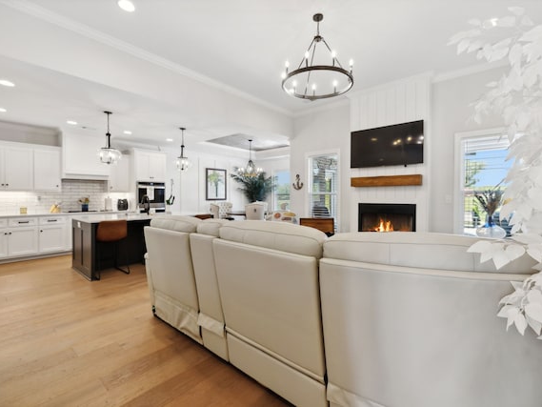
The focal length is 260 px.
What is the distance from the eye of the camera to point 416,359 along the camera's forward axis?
0.99 meters

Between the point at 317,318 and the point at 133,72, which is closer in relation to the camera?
the point at 317,318

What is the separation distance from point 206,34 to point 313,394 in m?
3.44

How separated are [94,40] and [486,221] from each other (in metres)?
5.46

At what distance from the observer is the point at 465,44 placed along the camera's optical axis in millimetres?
751

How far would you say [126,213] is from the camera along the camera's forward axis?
6.12 m

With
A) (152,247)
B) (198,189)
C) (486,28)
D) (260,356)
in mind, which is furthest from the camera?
(198,189)

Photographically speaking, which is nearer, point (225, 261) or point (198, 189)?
point (225, 261)

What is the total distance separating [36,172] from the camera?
17.4 feet

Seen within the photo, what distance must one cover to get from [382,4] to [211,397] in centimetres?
351

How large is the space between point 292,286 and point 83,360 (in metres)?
1.77

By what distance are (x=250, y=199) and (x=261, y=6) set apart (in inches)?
287

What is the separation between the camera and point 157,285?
245cm

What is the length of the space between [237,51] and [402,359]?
354 centimetres

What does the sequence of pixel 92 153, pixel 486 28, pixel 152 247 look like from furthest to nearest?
1. pixel 92 153
2. pixel 152 247
3. pixel 486 28

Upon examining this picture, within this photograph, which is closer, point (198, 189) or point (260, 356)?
point (260, 356)

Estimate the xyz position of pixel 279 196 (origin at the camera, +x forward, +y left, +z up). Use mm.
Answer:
(9531, -313, 241)

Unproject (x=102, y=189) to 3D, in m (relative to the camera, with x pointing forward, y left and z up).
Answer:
(6.43, 4.17, 0.35)

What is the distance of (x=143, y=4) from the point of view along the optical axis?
8.05 feet

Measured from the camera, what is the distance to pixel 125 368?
5.97 feet

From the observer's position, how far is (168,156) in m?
7.57

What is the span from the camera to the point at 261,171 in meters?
8.37

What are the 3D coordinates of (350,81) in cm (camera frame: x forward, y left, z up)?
(279, -85, 131)
